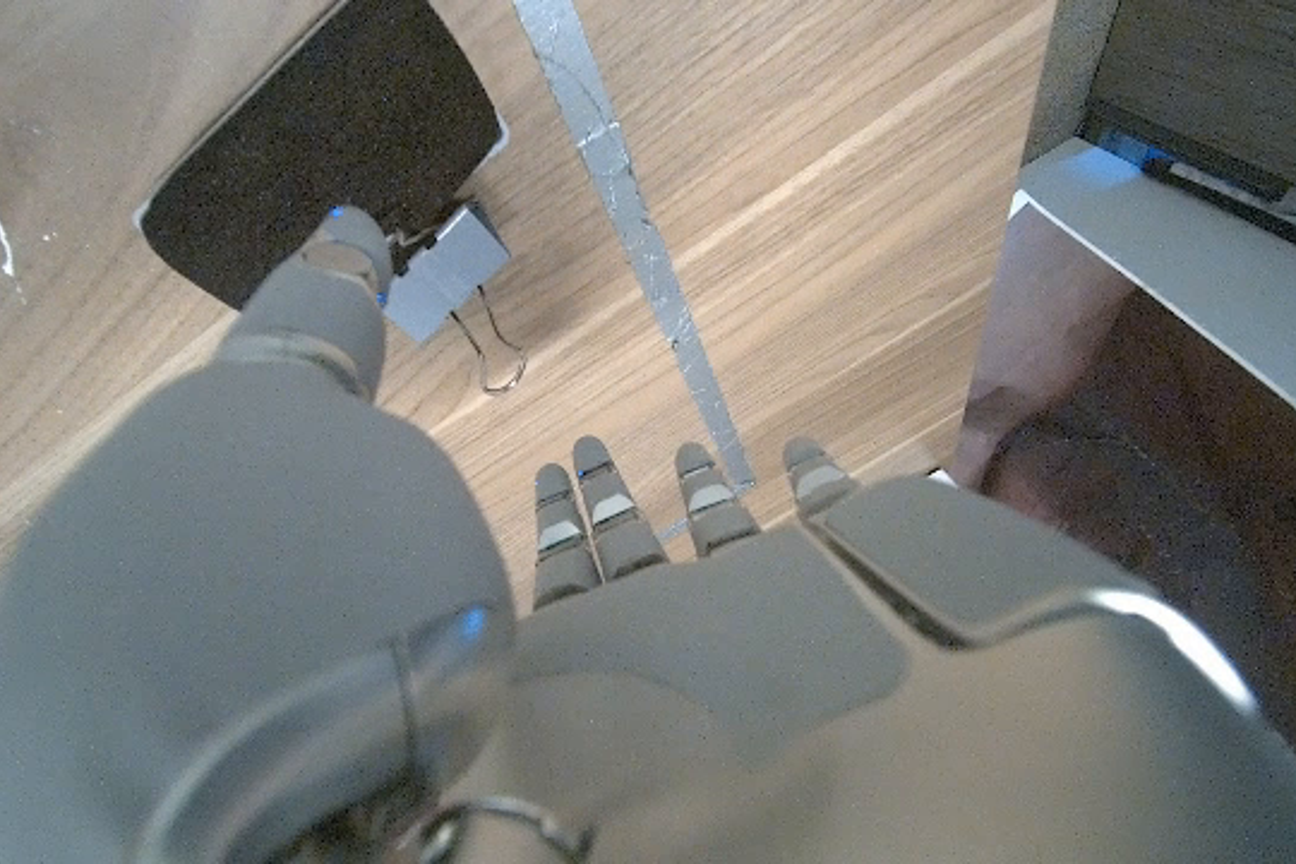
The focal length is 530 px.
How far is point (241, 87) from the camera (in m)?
0.170
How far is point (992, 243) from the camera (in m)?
0.359
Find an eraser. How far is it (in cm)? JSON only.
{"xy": [313, 145], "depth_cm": 16.1}
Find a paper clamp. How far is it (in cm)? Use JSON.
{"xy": [445, 260], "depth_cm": 20.0}
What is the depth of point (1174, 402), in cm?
54.7
